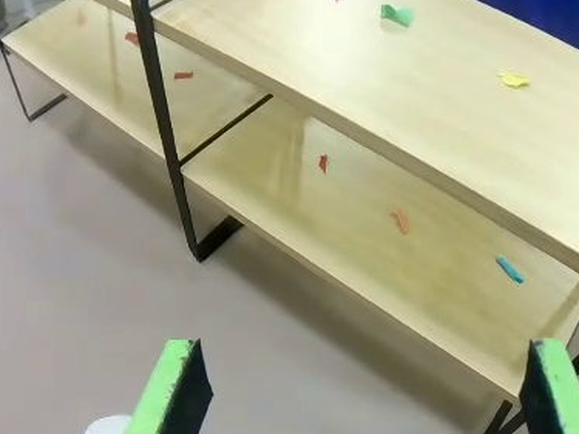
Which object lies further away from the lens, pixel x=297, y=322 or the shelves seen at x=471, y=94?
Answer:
pixel x=297, y=322
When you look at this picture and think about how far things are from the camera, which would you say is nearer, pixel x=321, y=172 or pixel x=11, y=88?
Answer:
pixel x=321, y=172
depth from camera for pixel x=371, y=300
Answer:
46.6 cm
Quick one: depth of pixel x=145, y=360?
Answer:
60.0 cm
